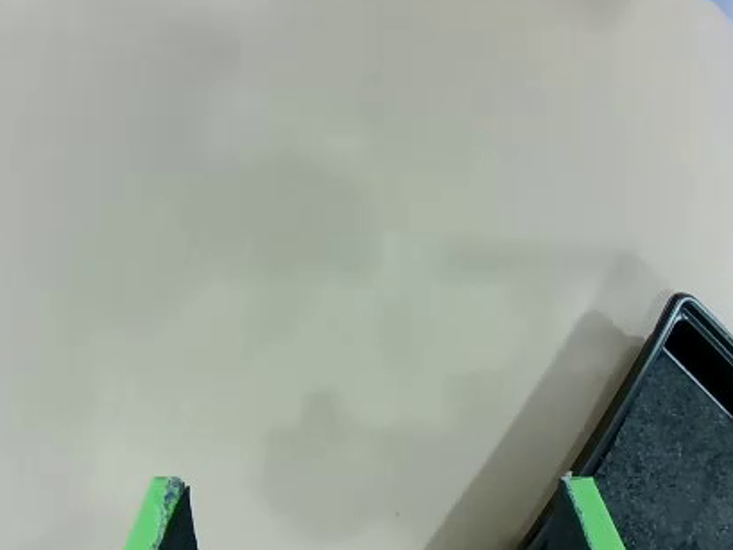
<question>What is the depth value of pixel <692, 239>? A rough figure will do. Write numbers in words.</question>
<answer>Twenty-nine centimetres</answer>
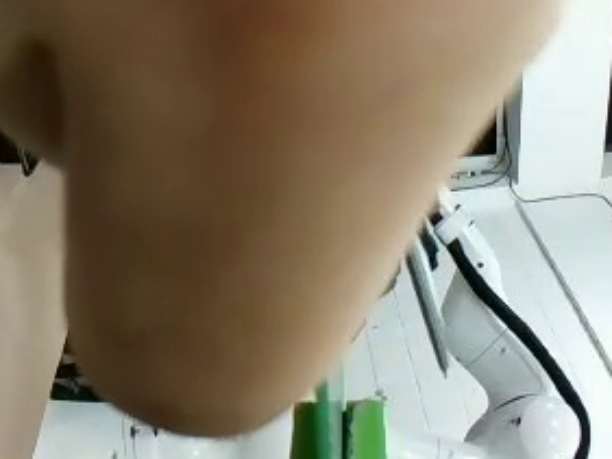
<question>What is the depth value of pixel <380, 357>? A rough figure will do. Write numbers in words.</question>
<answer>Four hundred twenty-nine centimetres</answer>
